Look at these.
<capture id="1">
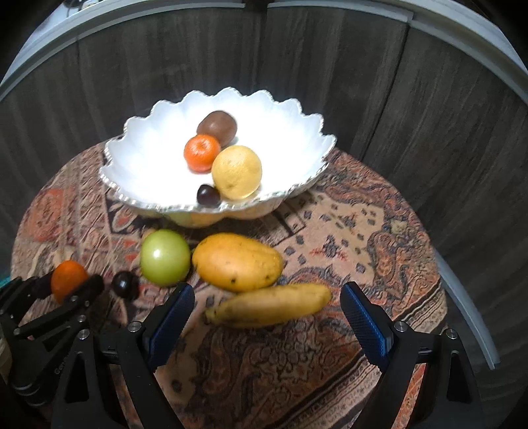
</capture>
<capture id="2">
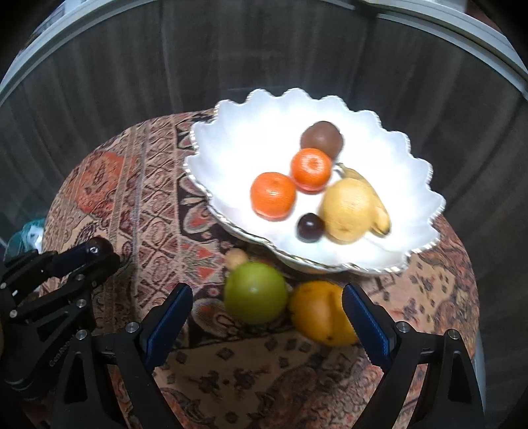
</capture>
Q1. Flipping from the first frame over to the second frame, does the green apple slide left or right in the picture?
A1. Right

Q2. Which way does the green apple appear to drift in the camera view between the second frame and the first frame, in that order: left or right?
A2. Left

